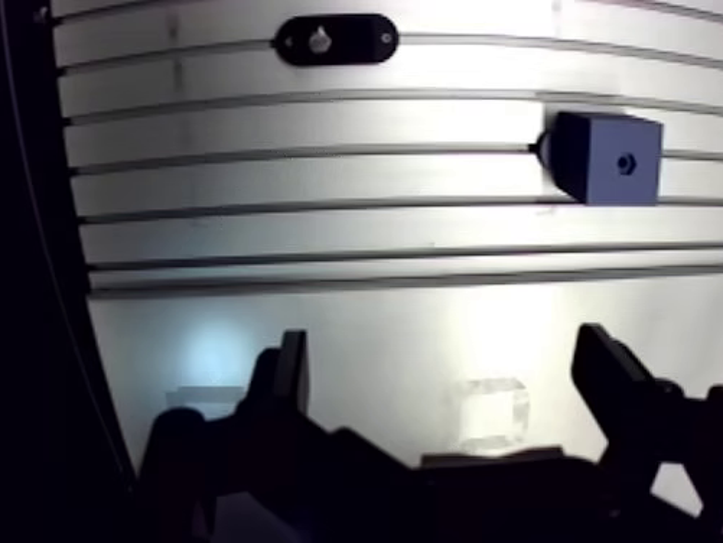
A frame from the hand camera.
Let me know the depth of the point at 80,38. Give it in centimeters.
About 43.2 centimeters.
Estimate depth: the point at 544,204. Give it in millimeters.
513 millimeters, roughly.
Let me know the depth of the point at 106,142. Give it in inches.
Depth: 18.5 inches.
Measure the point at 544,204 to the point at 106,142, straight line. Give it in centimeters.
Roughly 42.2 centimeters in a straight line.
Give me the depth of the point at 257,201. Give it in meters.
0.499 meters, roughly.
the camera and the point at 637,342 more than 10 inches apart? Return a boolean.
true
